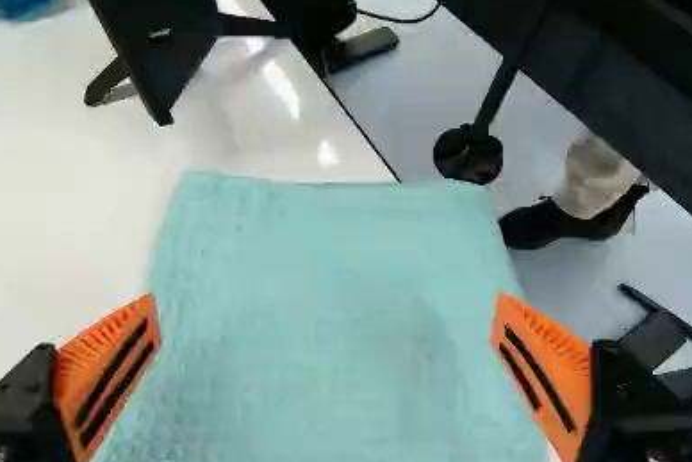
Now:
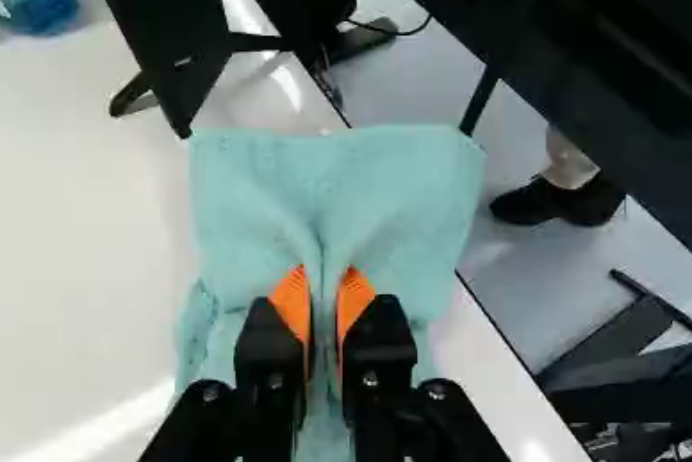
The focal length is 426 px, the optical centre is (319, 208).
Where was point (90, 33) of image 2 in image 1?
[67, 18]
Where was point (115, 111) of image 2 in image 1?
[90, 100]
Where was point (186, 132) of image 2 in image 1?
[165, 118]
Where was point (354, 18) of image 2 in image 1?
[355, 28]
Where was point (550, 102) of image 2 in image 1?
[578, 92]
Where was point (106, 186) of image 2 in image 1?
[75, 181]
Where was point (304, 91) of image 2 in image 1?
[301, 89]
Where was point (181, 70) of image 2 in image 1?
[157, 42]
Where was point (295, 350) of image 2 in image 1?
moved
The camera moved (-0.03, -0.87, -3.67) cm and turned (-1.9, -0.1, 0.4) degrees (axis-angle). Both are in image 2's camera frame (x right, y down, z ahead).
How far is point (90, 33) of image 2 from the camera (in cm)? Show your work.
In image 1: (67, 18)
Lens distortion: small
Without the rotation = (67, 18) rotated by (1.9, 0.1, -0.4) degrees = (63, 3)
Shift in y = 3 - 33 = -30 px
Pixels from centre = 3 - 208 = -205 px
Depth = (focal length * move down - pixels from centre * move ahead) / shift = (426 * (-0.87) - (-205) * (-3.67)) / (-30) = (-370.62 - 752.35) / (-30) = -1122.97 / (-30) = 37.4 cm
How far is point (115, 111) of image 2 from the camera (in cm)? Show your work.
In image 1: (90, 100)
Lens distortion: small
Without the rotation = (90, 100) rotated by (1.9, 0.1, -0.4) degrees = (88, 87)
Shift in x = 88 - 115 = -27 px
Pixels from centre = 88 - 319 = -231 px
Depth = (focal length * move right - pixels from centre * move ahead) / shift = (426 * (-0.03) - (-231) * (-3.67)) / (-27) = (-12.78 - 847.77) / (-27) = -860.55 / (-27) = 31.9 cm
